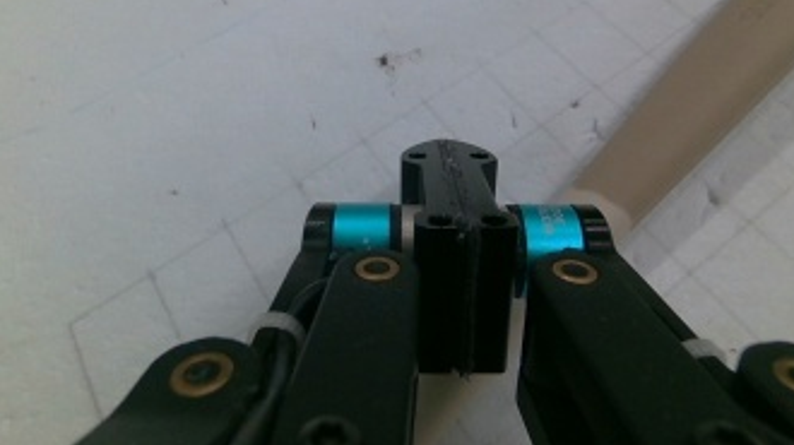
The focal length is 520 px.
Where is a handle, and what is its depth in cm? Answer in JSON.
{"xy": [727, 68], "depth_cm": 12.7}
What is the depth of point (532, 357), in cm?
6.5
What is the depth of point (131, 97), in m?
0.146
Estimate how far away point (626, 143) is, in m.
0.122
